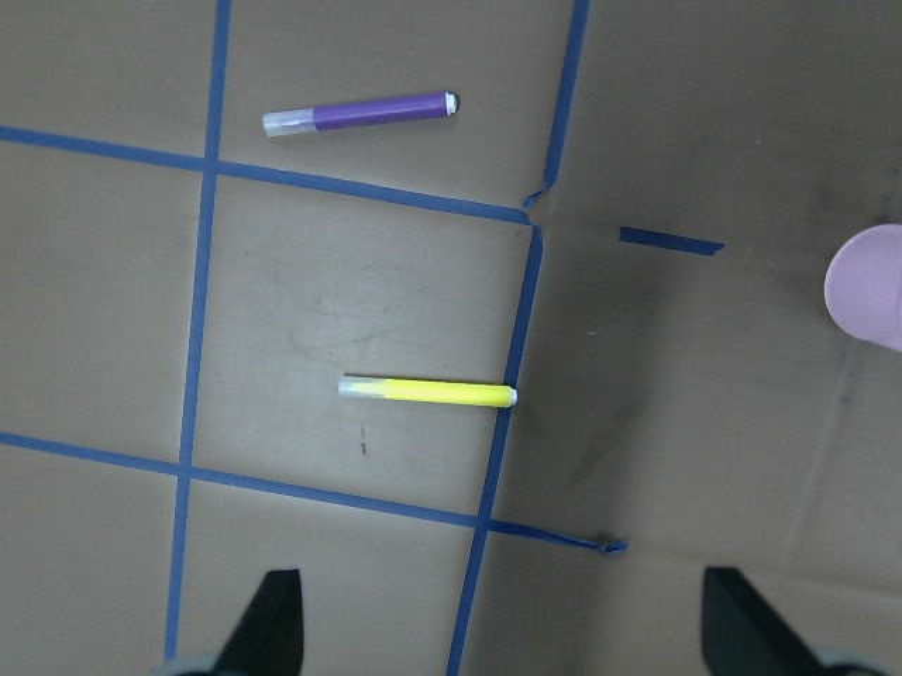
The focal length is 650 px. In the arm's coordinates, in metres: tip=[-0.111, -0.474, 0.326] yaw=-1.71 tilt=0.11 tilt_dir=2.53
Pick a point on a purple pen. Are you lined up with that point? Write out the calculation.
Purple pen: pixel (440, 104)
Going straight down, the gripper lands at: (493, 328)
Offset right in the picture ≈ -0.035 m
Offset up in the picture ≈ 0.157 m
Picture right, in the arm's axes = (cos(yaw), sin(yaw)) = (cos(-1.71), sin(-1.71)) = (-0.139, -0.990)
Picture up, in the arm's axes = (-sin(yaw), cos(yaw)) = (0.990, -0.139)
Move = offset right × picture right + offset up × picture up = -0.035 × (-0.139, -0.990) + 0.157 × (0.990, -0.139) = (0.160, 0.013) m
New position = tip + move = (-0.111, -0.474) + (0.160, 0.013) = (0.049, -0.461) m
Distance to move = √(0.160² + 0.013²) = 0.161 m
Lined up (within 0.02 m)? 0.161 ≥ 0.02, so no
